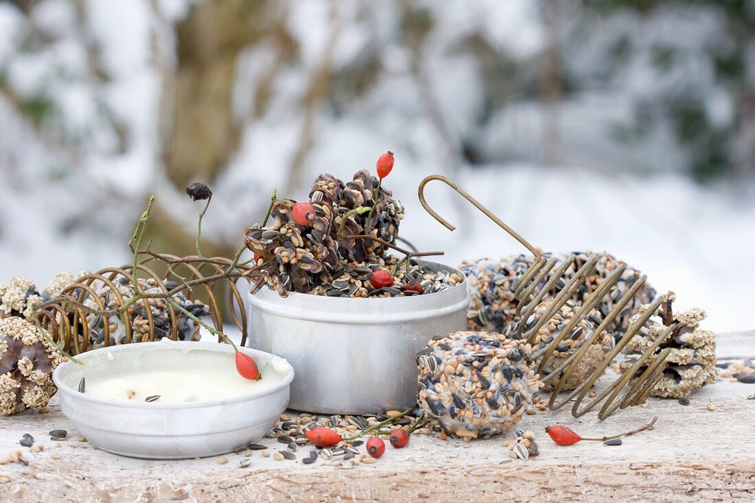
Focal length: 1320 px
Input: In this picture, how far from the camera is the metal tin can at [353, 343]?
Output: 77.4 cm.
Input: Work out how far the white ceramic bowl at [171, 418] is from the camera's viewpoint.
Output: 70.1 cm.
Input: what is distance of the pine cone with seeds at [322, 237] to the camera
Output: 77.0 cm.
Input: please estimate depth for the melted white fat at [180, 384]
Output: 75.2 cm.
